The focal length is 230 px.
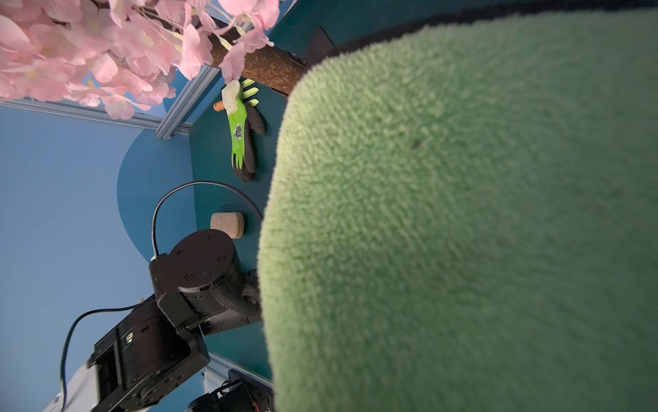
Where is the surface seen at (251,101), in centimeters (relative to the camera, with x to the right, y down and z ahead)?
(-19.1, -22.9, 57.5)

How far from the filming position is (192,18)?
20.0 centimetres

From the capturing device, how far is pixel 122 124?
77.9cm

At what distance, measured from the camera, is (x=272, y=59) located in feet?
1.103

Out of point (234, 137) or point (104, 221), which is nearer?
point (234, 137)

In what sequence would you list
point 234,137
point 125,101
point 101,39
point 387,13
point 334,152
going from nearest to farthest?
point 334,152 → point 101,39 → point 125,101 → point 387,13 → point 234,137

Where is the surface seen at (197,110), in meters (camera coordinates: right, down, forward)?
(-0.455, -0.287, 0.801)

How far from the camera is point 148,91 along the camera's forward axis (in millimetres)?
239

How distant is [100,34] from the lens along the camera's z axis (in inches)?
7.24

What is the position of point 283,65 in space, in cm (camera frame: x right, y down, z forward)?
(-6.7, -19.1, 35.2)

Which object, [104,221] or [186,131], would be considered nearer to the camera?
[104,221]

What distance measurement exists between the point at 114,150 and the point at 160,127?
0.505ft

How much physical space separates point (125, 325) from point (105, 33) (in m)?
0.246

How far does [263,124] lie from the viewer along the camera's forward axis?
0.533m

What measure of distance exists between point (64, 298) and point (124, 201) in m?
0.280

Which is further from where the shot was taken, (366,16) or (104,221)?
(104,221)

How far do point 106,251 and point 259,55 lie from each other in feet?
2.522

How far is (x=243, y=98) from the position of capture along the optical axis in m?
0.598

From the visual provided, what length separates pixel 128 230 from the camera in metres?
0.747

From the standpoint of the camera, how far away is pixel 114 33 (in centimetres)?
18.5

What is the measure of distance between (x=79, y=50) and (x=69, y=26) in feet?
0.050

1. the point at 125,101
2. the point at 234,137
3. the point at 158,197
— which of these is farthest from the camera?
the point at 158,197

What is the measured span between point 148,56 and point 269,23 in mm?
122
